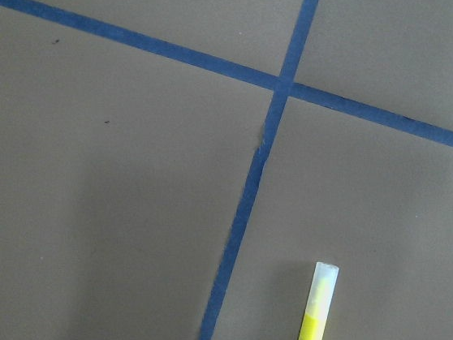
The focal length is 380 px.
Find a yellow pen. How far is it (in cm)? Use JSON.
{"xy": [325, 273], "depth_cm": 26.0}
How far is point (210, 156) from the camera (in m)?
0.262
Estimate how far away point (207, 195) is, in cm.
26.3
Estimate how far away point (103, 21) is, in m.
0.259
